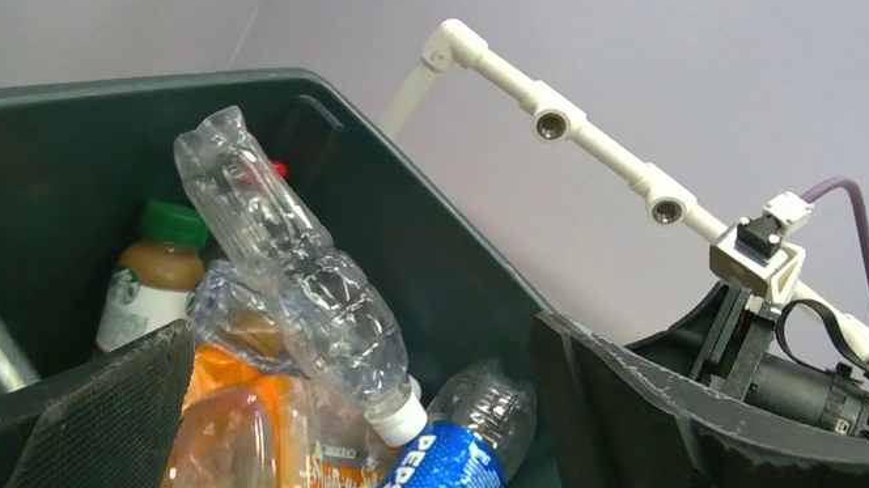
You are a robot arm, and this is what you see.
Prompt: Is the white cap at (399, 428) less than 97 mm from where the fingers end? Reply YES or NO.
Response: NO

Prompt: Need to know: does aligning with the bin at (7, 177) require a leftward move of the jaws? Reply YES or NO.
Response: YES

Prompt: In this picture, how far from the camera is the bin?
Response: The bin sits about 253 mm away.

